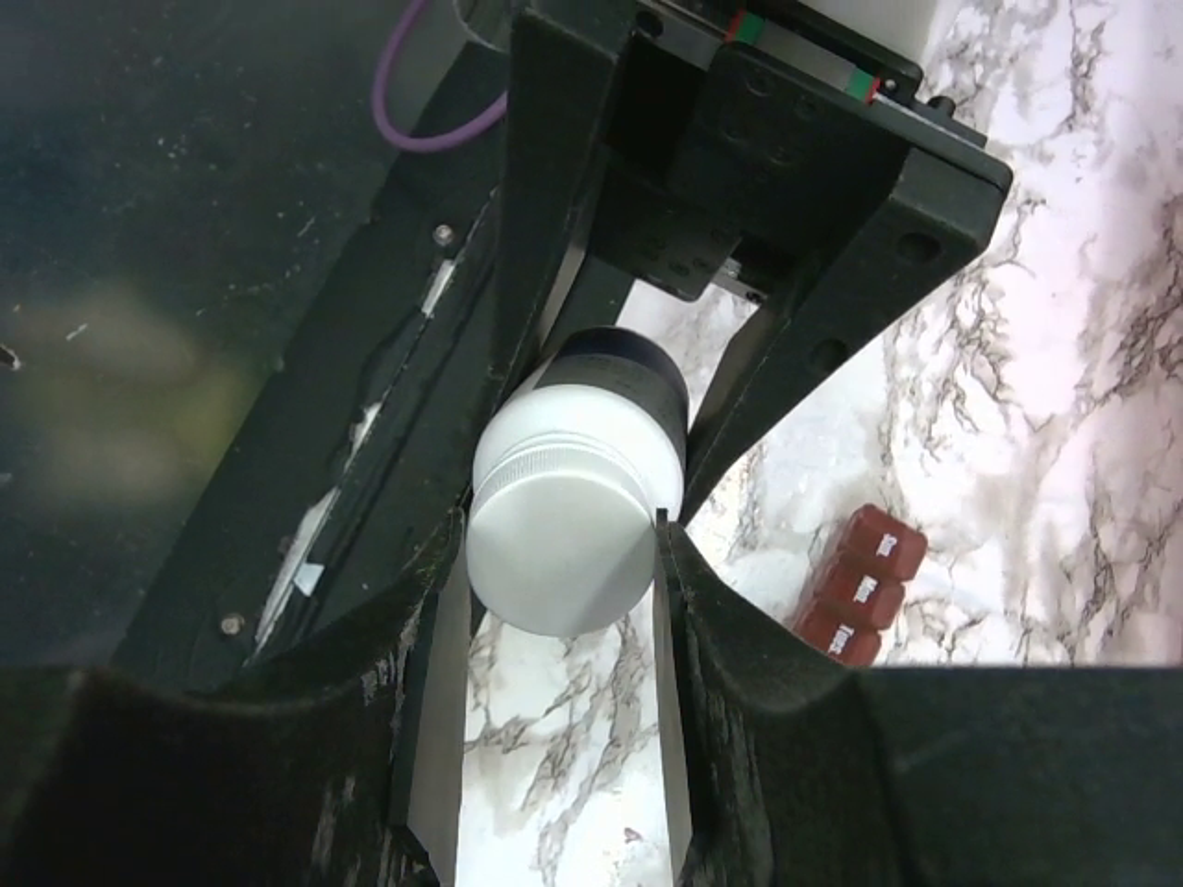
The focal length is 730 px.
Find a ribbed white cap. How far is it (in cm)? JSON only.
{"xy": [561, 525], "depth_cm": 14.1}
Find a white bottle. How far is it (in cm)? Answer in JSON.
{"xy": [581, 461], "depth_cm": 14.2}
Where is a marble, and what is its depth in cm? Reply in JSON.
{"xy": [1008, 420], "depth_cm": 42.0}
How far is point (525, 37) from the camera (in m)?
0.131
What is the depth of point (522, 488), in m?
0.138
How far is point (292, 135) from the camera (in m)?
0.432
